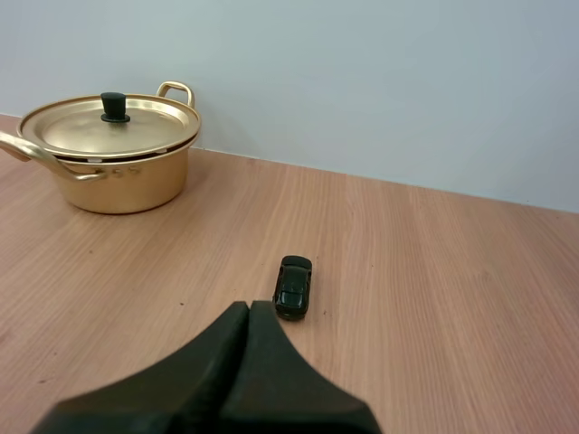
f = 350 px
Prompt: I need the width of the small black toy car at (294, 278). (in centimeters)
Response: 2.6 cm

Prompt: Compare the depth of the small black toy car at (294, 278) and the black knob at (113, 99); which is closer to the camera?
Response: Pretty sure it's the small black toy car.

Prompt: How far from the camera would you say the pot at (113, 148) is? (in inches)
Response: It's about 12.2 in away.

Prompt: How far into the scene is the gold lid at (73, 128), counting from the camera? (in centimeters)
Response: The depth is 33.5 cm.

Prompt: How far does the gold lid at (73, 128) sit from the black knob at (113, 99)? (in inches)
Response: ~1.8 in

